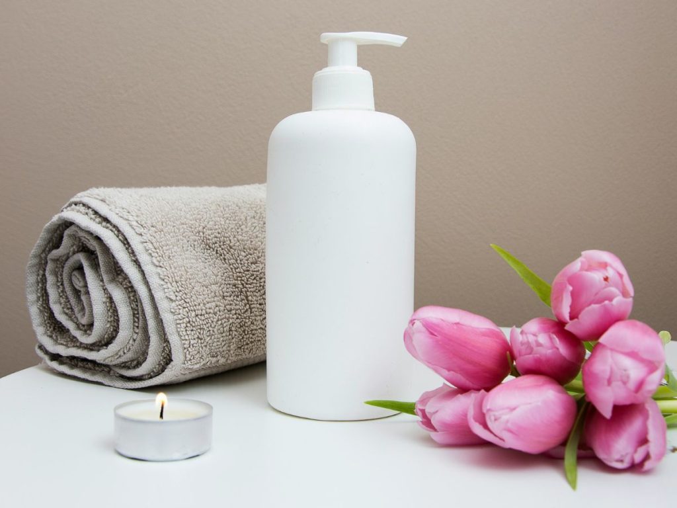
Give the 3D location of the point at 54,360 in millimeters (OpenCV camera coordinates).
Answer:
(-225, 85, 559)

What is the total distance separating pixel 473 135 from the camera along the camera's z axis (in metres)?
0.83

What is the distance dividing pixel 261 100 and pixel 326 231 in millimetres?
454

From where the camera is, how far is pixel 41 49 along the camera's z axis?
0.89m

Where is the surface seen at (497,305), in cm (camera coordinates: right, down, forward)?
(19, 6, 84)

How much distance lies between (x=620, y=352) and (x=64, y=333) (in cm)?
42

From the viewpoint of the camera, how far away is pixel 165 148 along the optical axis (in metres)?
0.87

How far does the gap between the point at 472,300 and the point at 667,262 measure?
0.76 feet

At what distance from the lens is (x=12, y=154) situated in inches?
35.6

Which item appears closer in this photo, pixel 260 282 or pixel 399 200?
pixel 399 200

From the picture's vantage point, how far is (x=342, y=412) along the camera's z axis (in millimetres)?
448

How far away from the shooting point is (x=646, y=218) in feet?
2.71

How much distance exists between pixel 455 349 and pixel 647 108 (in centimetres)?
57

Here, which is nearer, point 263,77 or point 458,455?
point 458,455

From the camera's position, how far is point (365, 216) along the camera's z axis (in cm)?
44

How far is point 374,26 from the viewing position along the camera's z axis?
828mm

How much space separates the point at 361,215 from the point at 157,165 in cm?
50

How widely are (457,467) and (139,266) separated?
0.85ft

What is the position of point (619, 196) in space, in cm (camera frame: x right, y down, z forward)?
(33, -7, 83)

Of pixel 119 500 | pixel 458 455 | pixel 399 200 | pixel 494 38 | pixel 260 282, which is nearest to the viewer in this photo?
pixel 119 500

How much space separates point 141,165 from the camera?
0.88 meters

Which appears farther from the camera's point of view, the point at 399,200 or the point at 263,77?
the point at 263,77

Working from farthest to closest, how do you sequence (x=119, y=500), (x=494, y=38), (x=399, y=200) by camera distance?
(x=494, y=38), (x=399, y=200), (x=119, y=500)
